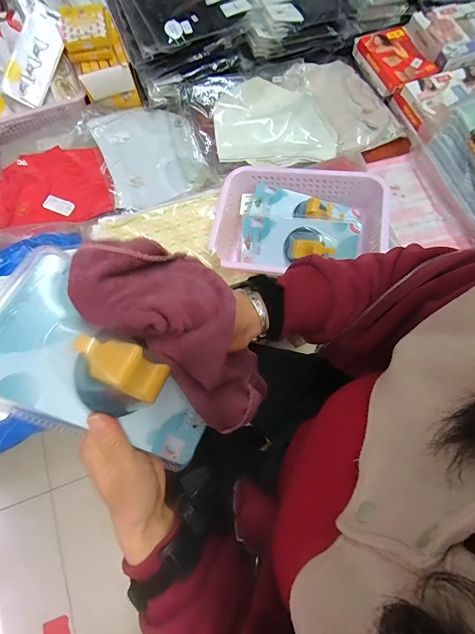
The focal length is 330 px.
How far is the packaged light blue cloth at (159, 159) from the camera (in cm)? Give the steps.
Opposite edges: (132, 109), (168, 202)
True span: about 24.9 cm
Span in pixels = sqrt((168 - 132)^2 + (202 - 109)^2) = 100 px
Distance = focal length * true span / span in pixels = 330 * 24.9 / 100 = 82.2 cm
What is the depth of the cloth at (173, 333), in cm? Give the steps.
Opposite edges: (82, 245), (263, 399)
True span: about 22.0 cm
Span in pixels = sqrt((263 - 82)^2 + (399 - 245)^2) = 238 px
Distance = focal length * true span / span in pixels = 330 * 22.0 / 238 = 30.5 cm
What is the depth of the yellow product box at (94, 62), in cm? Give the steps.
Opposite edges: (80, 5), (114, 108)
True span: about 27.1 cm
Span in pixels = sqrt((114 - 80)^2 + (108 - 5)^2) = 108 px
Distance = focal length * true span / span in pixels = 330 * 27.1 / 108 = 82.8 cm
